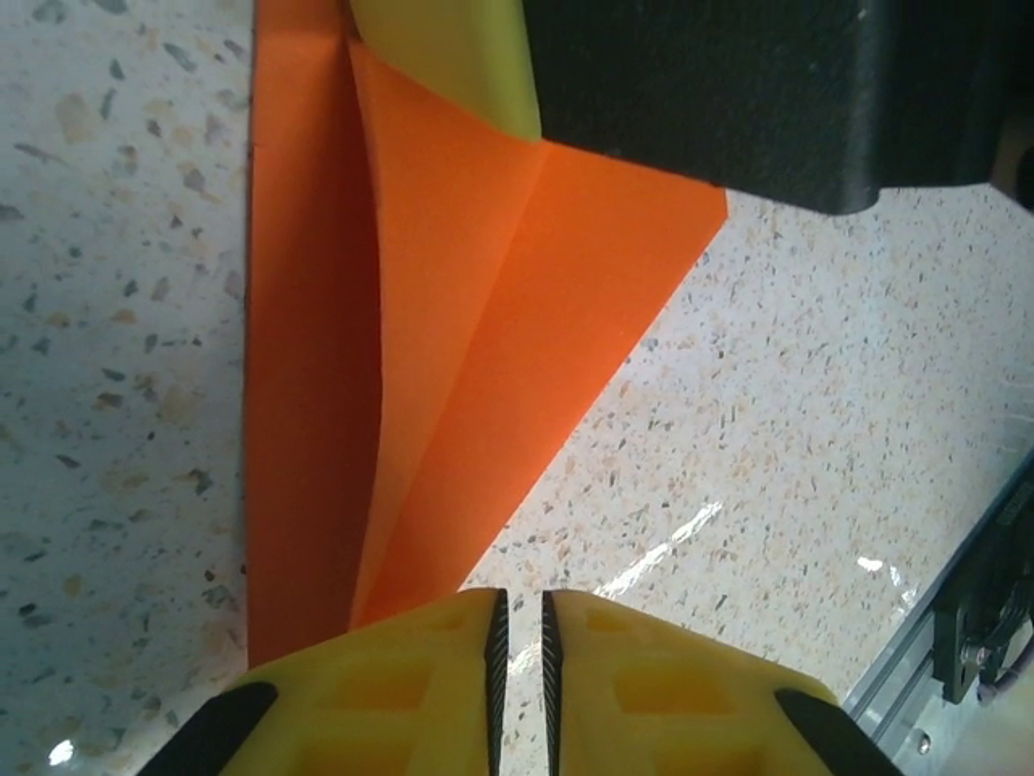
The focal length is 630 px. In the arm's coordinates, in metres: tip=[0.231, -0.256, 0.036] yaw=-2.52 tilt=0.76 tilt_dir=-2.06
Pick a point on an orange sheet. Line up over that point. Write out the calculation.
Orange sheet: at (440, 330)
Where the gripper would land: (429, 557)
Gap right in the picture ≈ 0.001 m
Gap up in the picture ≈ 0.041 m
Picture right, in the arm's axes = (cos(yaw), sin(yaw)) = (cos(-2.52), sin(-2.52)) = (-0.813, -0.582)
Picture up, in the arm's axes = (-sin(yaw), cos(yaw)) = (0.582, -0.813)
Move = gap right × picture right + gap up × picture up = 0.001 × (-0.813, -0.582) + 0.041 × (0.582, -0.813) = (0.023, -0.034) m
Target = tip + move = (0.231, -0.256) + (0.023, -0.034) = (0.254, -0.290) m
Distance to move = √(0.023² + (-0.034)²) = 0.041 m
Lined up to begin with (within 0.02 m)? 0.041 ≥ 0.02, so no
